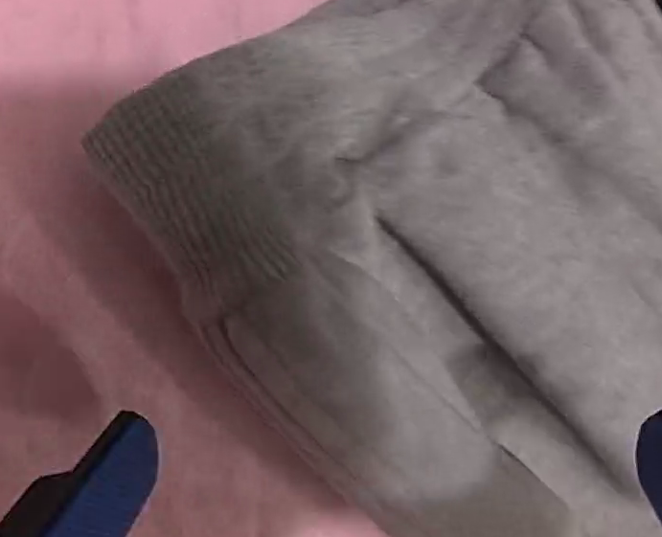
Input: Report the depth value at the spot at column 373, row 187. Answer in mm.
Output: 150 mm
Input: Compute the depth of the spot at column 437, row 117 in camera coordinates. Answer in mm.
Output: 166 mm
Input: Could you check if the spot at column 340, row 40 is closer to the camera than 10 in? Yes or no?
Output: Yes
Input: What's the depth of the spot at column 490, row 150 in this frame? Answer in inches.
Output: 6.7 in
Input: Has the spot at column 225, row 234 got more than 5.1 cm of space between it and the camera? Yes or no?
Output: Yes
